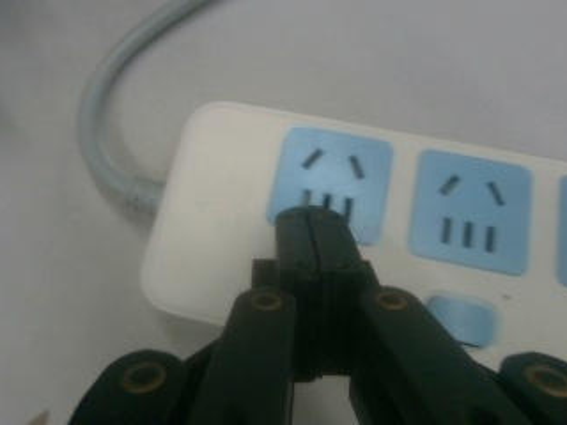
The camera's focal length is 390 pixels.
> How much distance separates the camera from the white power strip at <225, 222>?
0.11m
> Which of these is closer to the viewer: the endmost socket at <330, 169> or the spot at pixel <279, 23>?
the endmost socket at <330, 169>
> Compare the depth of the spot at pixel <137, 303> and the spot at pixel <489, 179>. Which is farther?
the spot at pixel <137, 303>
> Depth difference? the spot at pixel <209, 82> vs. the spot at pixel <68, 344>.
0.03m
> Out of the spot at pixel <355, 305> and the spot at pixel <215, 48>, which one is the farther away?
the spot at pixel <215, 48>
> Please compute the straight-line distance between the spot at pixel <489, 179> and the endmost socket at <330, 169>.
0.05m
> Let me check the distance from the white power strip at <225, 222> to the spot at pixel <355, 305>.
0.05m
